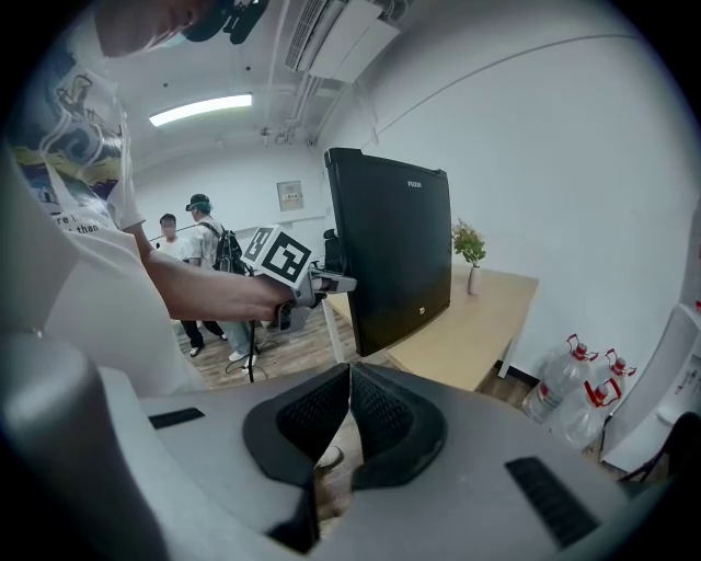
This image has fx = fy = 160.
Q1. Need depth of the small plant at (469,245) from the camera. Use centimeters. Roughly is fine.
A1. 60 centimeters

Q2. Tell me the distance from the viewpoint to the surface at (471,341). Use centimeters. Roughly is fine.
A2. 40 centimeters

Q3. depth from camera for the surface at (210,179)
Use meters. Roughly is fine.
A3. 2.08 meters

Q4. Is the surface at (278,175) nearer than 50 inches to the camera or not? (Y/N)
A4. N

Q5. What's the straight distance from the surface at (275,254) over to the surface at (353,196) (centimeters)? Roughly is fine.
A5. 19 centimeters

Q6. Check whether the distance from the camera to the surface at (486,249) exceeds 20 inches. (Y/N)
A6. Y

